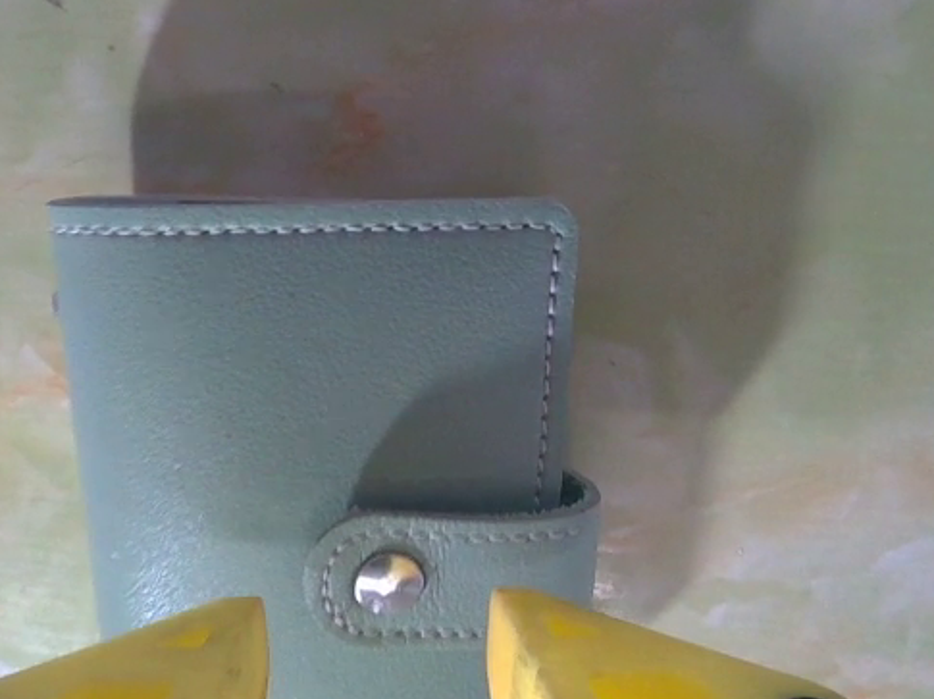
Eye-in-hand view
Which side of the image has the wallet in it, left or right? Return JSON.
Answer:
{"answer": "left"}
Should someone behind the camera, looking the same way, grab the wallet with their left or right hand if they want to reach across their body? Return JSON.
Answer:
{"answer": "right"}
